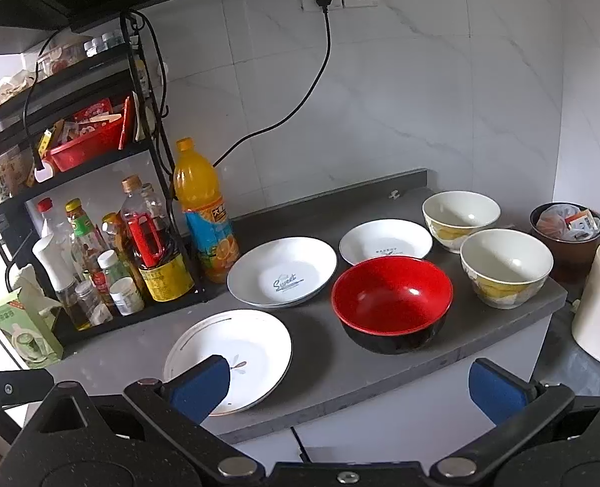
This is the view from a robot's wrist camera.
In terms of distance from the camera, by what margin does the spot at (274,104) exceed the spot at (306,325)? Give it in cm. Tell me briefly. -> That's about 18.6 centimetres.
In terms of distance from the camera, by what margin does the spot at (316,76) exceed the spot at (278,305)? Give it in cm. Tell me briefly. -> That's about 15.5 centimetres.
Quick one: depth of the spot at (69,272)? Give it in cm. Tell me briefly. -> It's 63.2 centimetres away.
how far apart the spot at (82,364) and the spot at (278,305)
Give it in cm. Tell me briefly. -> The distance is about 41.7 centimetres.
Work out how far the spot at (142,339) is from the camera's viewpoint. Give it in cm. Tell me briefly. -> It's 62.4 centimetres away.
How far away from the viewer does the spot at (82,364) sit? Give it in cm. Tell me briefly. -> Its depth is about 59.5 centimetres.
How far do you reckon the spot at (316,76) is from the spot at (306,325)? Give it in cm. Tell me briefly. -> Around 53.0 centimetres, point to point.
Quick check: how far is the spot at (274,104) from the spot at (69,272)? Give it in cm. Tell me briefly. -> About 55.3 centimetres apart.
